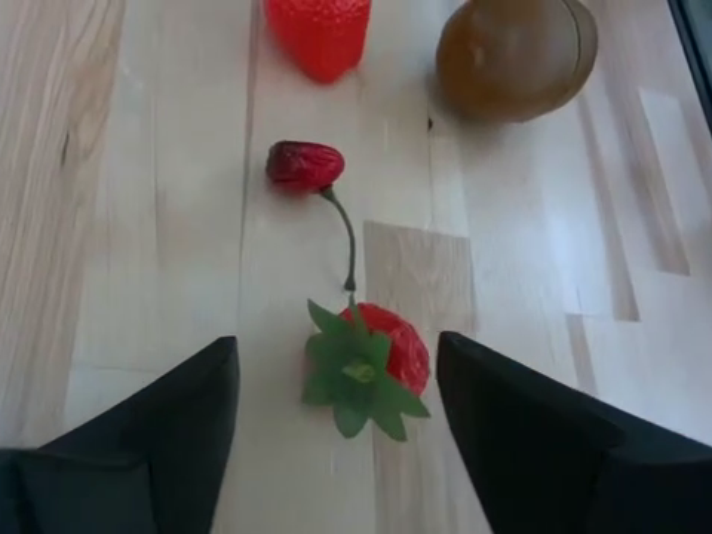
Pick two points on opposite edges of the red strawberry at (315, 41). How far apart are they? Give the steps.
True size ≈ 3.1 cm
Edges: (279, 41), (364, 41)
Size in pixels = 364 - 279 = 85 px
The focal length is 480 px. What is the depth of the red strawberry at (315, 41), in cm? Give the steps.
Depth = focal length × true size / size in pixels = 480 × 3.1 / 85 = 17.5 cm
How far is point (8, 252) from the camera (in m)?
0.128
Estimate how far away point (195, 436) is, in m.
0.075
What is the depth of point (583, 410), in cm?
6.8
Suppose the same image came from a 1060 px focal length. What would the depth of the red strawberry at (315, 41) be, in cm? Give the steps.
Depth = focal length × true size / size in pixels = 1060 × 3.1 / 85 = 38.7 cm
